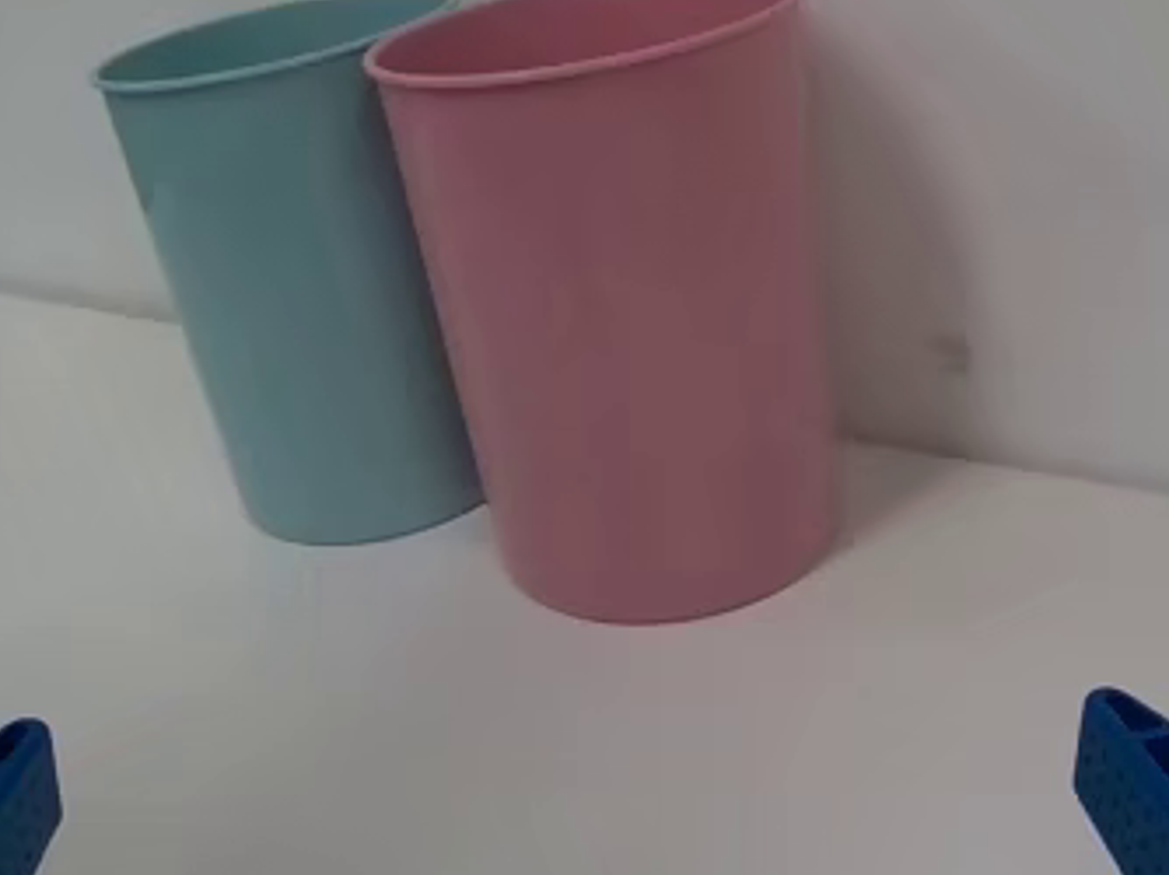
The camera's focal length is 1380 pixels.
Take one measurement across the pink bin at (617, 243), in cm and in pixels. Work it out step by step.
Physical size: about 14.4 cm
Edges: (438, 313), (818, 281)
Size in the image = sqrt((818 - 438)^2 + (313 - 281)^2) = 381 px
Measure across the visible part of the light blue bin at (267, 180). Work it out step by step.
Physical size: about 26.1 cm
Edges: (269, 8), (304, 542)
Size in the image = sqrt((304 - 269)^2 + (542 - 8)^2) = 535 px
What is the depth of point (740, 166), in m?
0.466
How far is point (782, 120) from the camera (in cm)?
47.8
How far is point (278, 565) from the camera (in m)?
0.628
